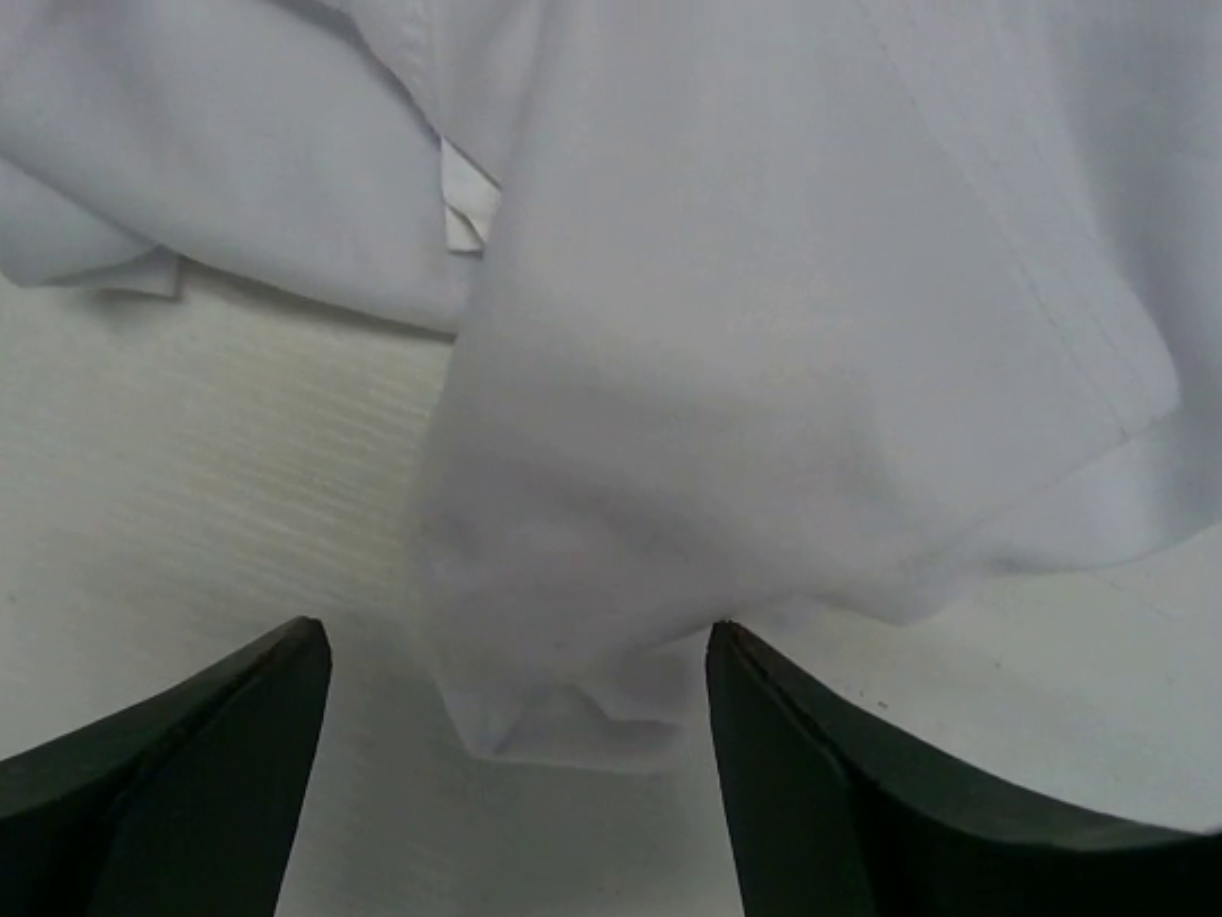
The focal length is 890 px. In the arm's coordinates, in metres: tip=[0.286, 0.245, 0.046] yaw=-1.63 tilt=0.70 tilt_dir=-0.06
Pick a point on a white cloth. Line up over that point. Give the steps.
White cloth: pixel (872, 306)
Spot straight below the gripper: (522, 595)
Gap right in the image ≈ 0.057 m
Gap up in the image ≈ 0.055 m
Image right, in the arm's axes = (cos(yaw), sin(yaw)) = (cos(-1.63), sin(-1.63)) = (-0.059, -0.998)
Image up, in the arm's axes = (-sin(yaw), cos(yaw)) = (0.998, -0.059)
Move = gap right × image right + gap up × image up = 0.057 × (-0.059, -0.998) + 0.055 × (0.998, -0.059) = (0.052, -0.060) m
New position = tip + move = (0.286, 0.245) + (0.052, -0.060) = (0.338, 0.185) m
Distance to move = √(0.052² + (-0.060)²) = 0.079 m
Already lined up (within 0.02 m)? 0.079 ≥ 0.02, so no
